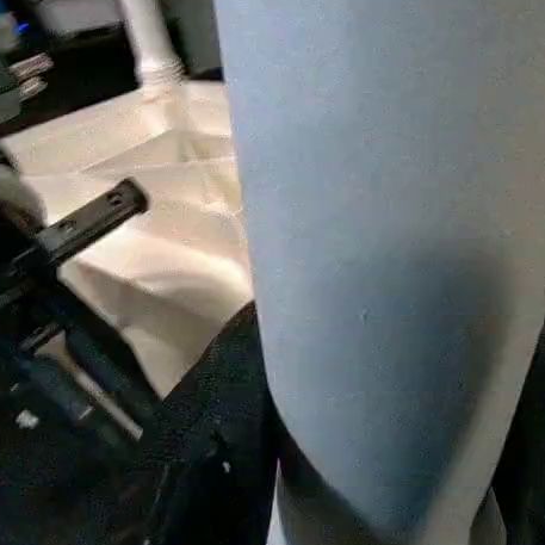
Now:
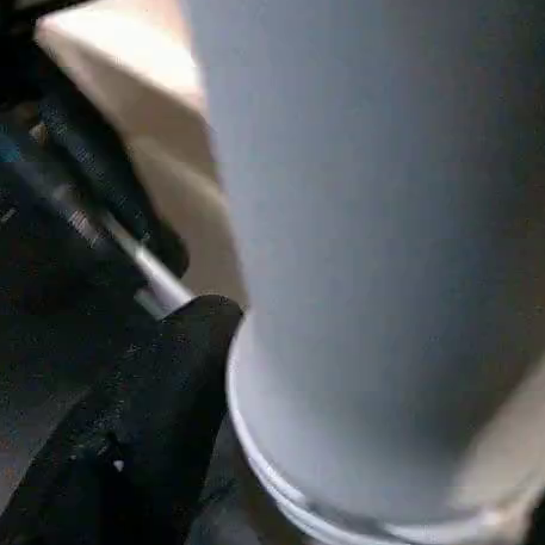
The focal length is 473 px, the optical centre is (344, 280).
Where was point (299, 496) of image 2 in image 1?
out of view
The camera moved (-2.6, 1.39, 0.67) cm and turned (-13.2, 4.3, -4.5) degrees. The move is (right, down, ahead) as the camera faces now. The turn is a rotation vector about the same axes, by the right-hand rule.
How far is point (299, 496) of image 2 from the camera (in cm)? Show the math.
Match in image 1: out of view, so can't triangulate
Estimated depth ≈ 7.7 cm
